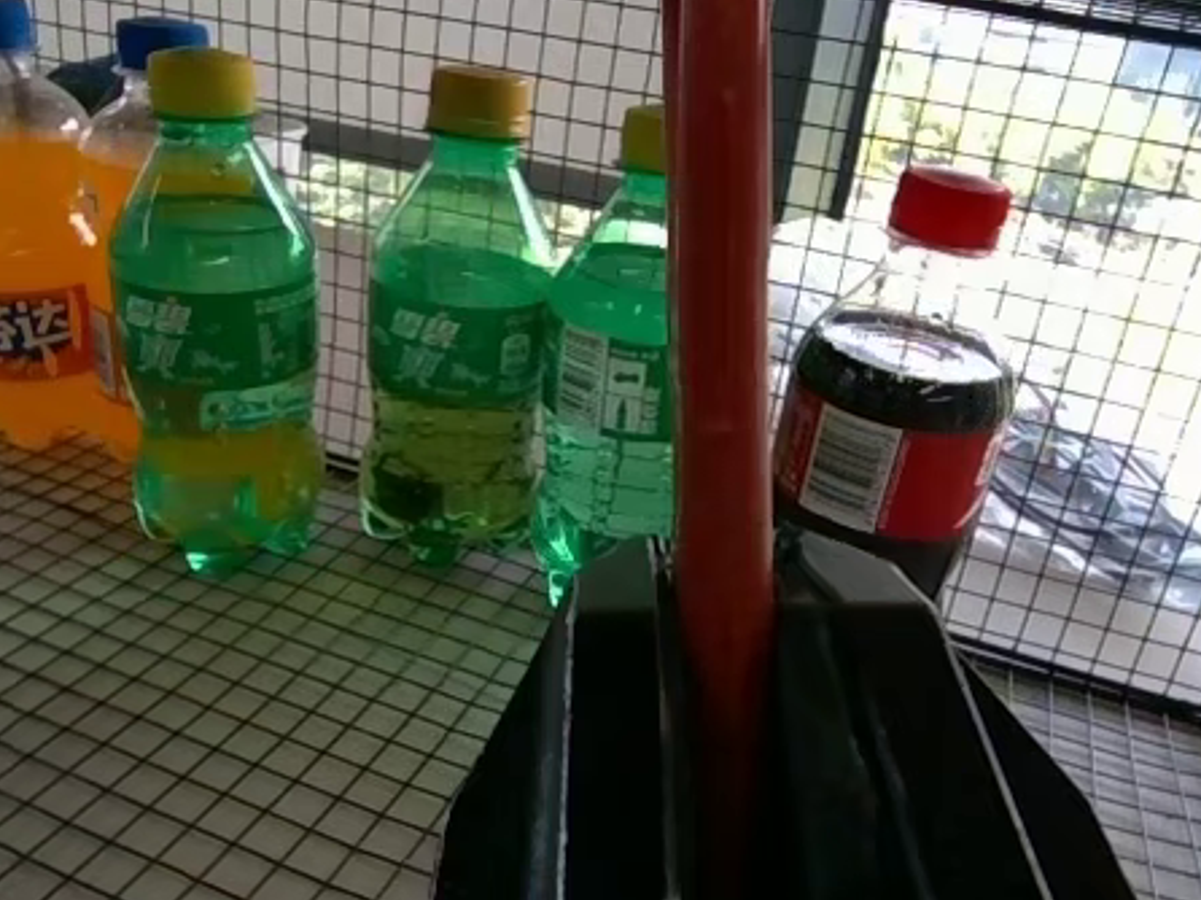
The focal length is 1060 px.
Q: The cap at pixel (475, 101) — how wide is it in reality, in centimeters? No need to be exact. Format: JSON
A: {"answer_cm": 2}
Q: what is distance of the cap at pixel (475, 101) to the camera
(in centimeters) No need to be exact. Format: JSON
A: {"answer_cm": 31}
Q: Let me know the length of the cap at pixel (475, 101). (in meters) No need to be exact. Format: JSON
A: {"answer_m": 0.03}
